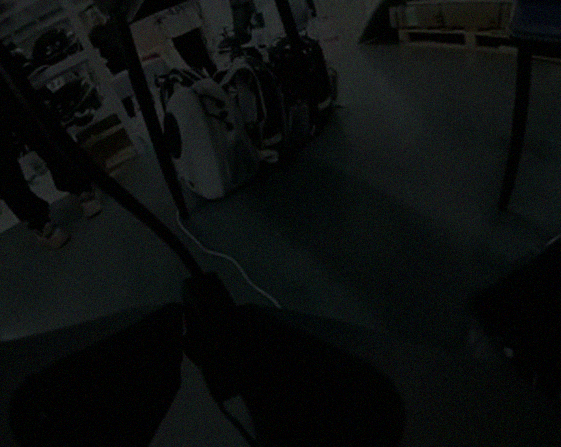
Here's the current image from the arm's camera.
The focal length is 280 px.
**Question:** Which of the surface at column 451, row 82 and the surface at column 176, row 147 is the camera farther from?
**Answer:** The surface at column 451, row 82 is further.

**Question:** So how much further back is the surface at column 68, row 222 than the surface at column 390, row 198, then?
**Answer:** Estimated 36.9 cm.

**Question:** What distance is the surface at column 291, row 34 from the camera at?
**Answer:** The surface at column 291, row 34 sits about 85.1 cm away.

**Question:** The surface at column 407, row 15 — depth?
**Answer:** 165.2 cm, roughly.

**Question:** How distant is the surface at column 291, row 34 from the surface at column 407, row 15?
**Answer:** About 141.2 cm, straight-line.

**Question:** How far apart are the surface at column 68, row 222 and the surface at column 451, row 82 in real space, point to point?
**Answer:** It's about 203.8 cm.

